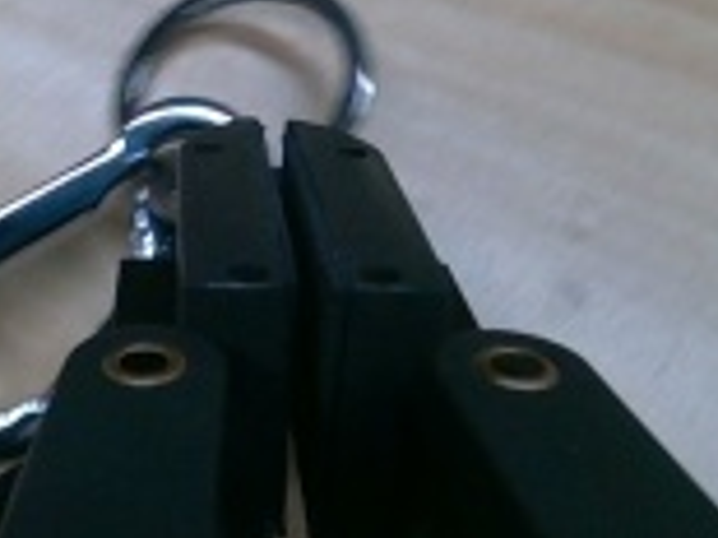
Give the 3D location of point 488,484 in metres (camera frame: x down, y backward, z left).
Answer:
(0.013, -0.067, -0.008)

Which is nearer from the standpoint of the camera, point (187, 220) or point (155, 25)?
point (187, 220)

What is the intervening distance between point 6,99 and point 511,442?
76mm

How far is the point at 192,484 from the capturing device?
60 millimetres

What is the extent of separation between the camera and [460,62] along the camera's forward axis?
125mm

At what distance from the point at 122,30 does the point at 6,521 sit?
7.7 cm

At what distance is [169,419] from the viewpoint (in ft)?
0.214

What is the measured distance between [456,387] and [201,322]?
19 mm

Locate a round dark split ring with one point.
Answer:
(243, 44)

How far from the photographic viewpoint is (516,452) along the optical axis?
0.067 meters

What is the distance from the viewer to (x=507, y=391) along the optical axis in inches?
2.86

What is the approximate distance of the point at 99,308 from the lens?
0.354 ft

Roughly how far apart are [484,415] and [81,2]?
0.256 ft

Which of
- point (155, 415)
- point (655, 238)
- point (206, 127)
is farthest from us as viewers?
point (655, 238)

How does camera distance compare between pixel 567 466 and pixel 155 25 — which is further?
pixel 155 25

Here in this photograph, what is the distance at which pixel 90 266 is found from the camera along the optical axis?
0.105 metres

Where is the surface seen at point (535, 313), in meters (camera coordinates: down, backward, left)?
(0.005, -0.116, -0.019)

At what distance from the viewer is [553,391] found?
7.3 cm
